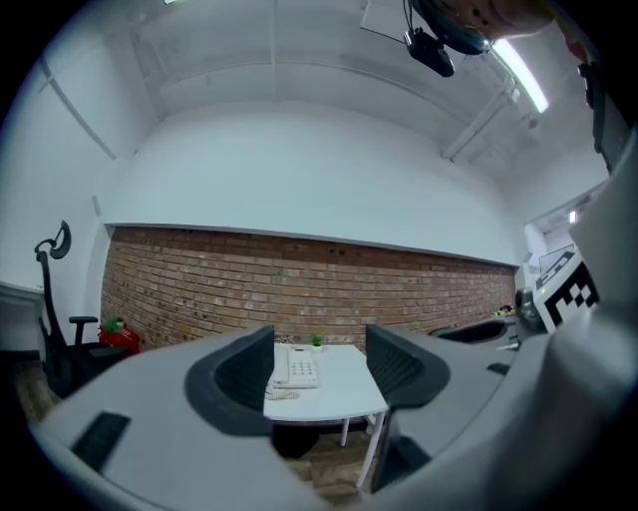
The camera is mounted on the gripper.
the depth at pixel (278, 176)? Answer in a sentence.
The range from the camera to pixel (278, 176) is 959 millimetres.
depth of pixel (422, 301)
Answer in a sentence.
The z-distance from the camera to pixel (422, 301) is 1016 millimetres.
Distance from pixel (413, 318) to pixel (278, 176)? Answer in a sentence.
Between pixel (278, 176) and pixel (413, 318), the distance is 1426 millimetres.
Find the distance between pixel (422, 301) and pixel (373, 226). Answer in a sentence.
The straight-line distance between pixel (422, 301) and pixel (373, 226) is 719 millimetres.
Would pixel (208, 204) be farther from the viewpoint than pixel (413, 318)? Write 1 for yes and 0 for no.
0
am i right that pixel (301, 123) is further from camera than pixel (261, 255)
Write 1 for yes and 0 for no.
1
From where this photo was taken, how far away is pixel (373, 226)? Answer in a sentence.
The depth of pixel (373, 226) is 956 millimetres.
